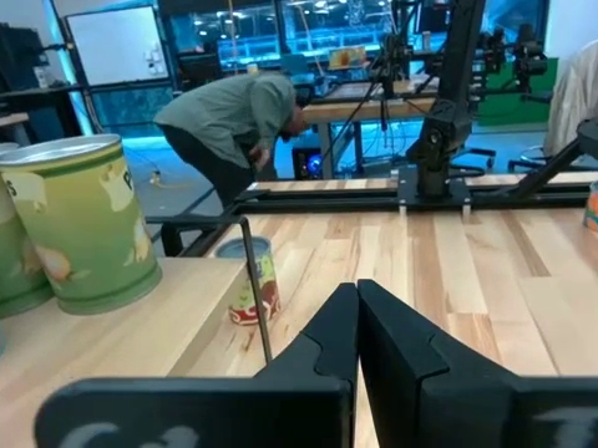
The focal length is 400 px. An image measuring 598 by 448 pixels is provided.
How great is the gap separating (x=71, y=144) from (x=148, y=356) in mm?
140

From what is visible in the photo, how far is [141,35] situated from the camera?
453.6 cm

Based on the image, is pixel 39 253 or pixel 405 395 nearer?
pixel 405 395

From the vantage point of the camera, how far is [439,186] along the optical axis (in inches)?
27.40

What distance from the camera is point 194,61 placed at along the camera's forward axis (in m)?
4.259

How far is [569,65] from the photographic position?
245.7cm

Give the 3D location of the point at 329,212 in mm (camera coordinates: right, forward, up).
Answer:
(58, 753, 22)

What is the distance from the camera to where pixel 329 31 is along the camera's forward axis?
4.210 metres

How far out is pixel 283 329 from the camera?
0.454 metres

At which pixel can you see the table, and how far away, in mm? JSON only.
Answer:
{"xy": [412, 280], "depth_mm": 510}

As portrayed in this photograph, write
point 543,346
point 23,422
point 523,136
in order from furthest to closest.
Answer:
point 523,136
point 543,346
point 23,422

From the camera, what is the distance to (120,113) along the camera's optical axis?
16.067 feet

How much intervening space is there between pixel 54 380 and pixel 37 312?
0.264ft

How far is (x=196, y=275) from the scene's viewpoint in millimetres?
285

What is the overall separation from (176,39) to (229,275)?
486.4 cm

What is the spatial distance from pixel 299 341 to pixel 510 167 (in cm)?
358.2

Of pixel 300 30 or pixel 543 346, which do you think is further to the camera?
pixel 300 30

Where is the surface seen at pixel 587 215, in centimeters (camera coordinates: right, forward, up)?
(43.6, 58.6, 1.2)

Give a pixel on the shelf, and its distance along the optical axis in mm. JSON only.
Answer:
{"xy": [136, 326], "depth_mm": 236}
